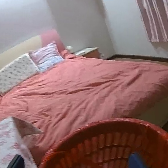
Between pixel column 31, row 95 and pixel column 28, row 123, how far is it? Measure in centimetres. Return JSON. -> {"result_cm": 99.9}
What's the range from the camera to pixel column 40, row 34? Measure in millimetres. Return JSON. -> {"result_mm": 2477}
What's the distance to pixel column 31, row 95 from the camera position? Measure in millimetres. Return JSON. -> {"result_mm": 1576}
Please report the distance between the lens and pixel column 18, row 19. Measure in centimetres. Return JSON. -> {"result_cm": 225.6}
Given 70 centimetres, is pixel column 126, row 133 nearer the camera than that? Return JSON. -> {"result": true}
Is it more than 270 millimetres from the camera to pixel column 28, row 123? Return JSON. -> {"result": true}
